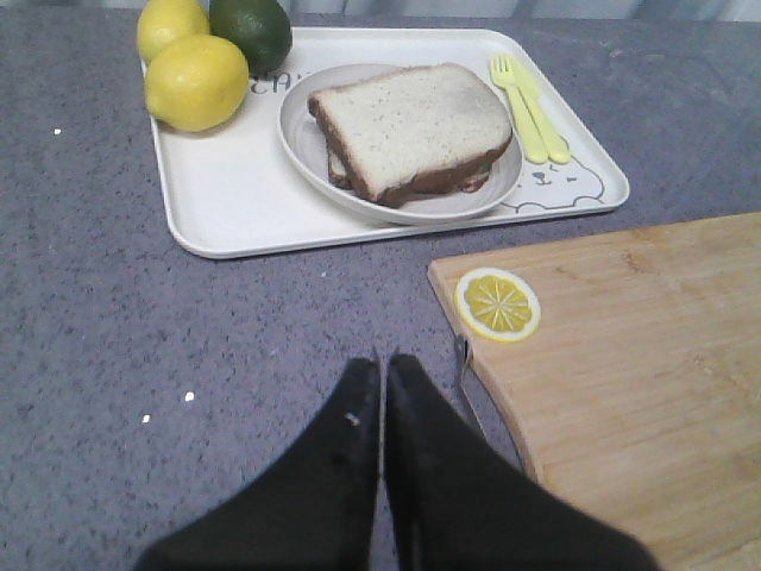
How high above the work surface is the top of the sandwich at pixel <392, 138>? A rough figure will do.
65 mm
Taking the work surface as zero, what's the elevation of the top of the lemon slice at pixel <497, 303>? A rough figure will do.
22 mm
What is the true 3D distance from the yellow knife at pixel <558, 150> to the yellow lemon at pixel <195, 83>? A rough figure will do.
310 mm
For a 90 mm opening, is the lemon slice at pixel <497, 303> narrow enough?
Yes
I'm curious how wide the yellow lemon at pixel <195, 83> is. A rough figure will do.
73 mm
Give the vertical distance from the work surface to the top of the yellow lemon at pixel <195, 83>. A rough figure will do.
64 mm
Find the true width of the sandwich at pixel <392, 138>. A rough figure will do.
140 mm
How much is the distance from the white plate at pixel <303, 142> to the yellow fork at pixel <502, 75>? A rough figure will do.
236 mm
